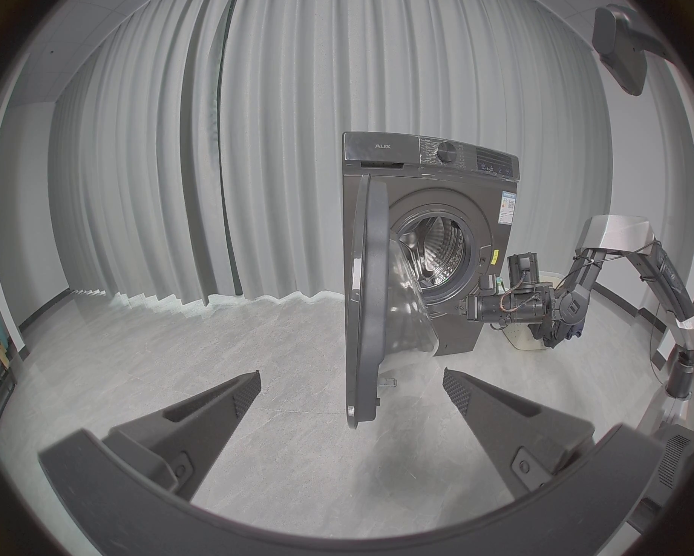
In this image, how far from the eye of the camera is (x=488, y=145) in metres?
0.92

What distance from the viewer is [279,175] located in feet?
3.31

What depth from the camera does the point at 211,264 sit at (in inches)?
44.63

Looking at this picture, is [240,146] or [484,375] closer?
[484,375]

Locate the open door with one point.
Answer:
(364, 288)

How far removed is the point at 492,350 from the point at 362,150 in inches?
41.09

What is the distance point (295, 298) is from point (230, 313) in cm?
44.1

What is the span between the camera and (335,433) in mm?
526

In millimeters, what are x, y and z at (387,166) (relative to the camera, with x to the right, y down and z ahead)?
(114, -315, 499)

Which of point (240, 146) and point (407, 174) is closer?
point (407, 174)

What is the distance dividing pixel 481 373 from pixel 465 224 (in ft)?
2.09

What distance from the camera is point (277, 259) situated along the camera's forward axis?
3.884 feet

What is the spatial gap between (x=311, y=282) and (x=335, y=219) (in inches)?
17.12

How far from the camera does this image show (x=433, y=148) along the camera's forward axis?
46.7cm

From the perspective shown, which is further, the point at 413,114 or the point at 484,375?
the point at 413,114

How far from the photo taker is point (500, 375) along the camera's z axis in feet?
2.19

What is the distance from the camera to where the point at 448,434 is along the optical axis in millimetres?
489

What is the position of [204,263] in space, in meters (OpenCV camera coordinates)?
(-0.915, -0.092, 1.085)
